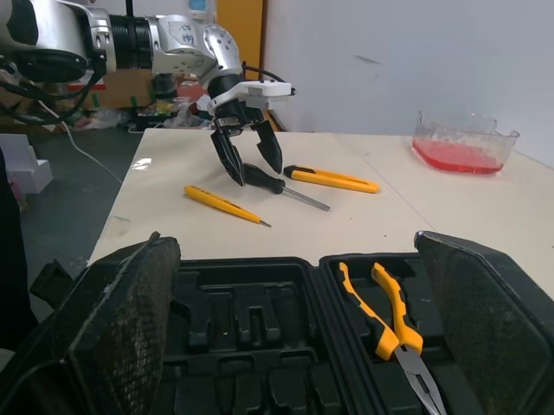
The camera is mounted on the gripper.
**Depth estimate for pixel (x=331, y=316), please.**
Close to 10.0 in.

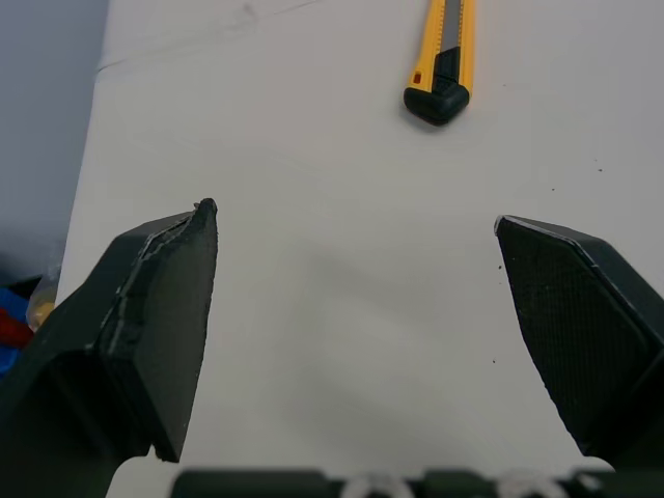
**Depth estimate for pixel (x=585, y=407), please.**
Close to 2.7 in.

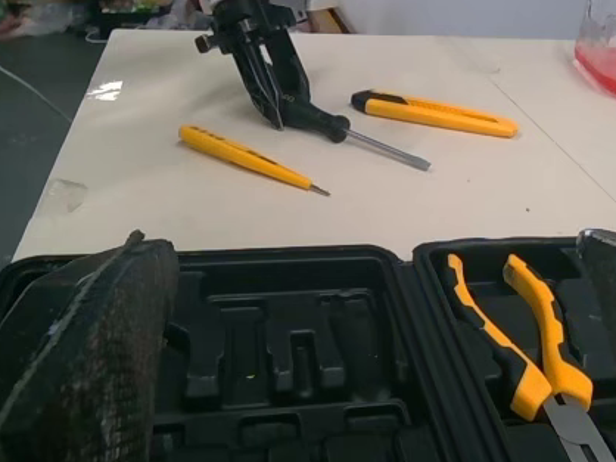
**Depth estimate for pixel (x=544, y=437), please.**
Close to 8.6 in.

